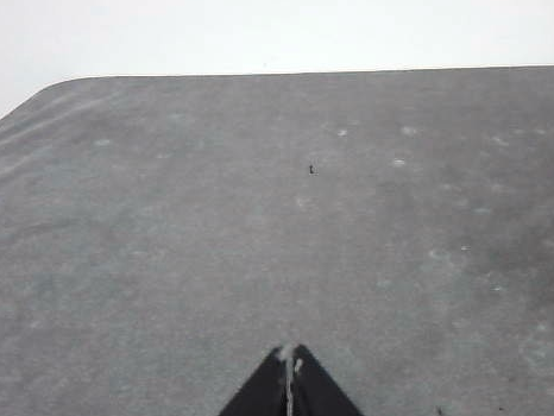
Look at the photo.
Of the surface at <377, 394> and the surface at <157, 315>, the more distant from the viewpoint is the surface at <157, 315>.
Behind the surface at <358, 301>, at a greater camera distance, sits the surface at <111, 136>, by 25.0 centimetres.
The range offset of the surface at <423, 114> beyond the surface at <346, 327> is 26.8 centimetres.
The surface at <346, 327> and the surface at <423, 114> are 33.5 centimetres apart.
